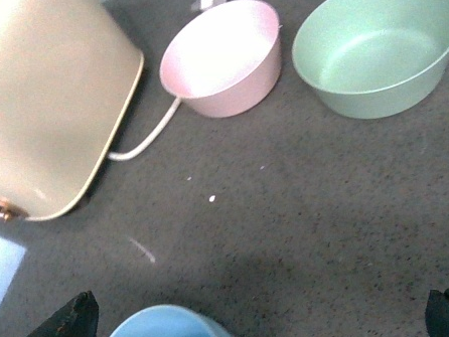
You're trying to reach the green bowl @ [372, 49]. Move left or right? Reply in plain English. Right, judging by the image.
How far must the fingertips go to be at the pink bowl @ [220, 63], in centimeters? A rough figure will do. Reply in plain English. Something like 34 cm.
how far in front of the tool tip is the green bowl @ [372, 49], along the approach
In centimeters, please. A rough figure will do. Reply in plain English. Around 28 cm to go.
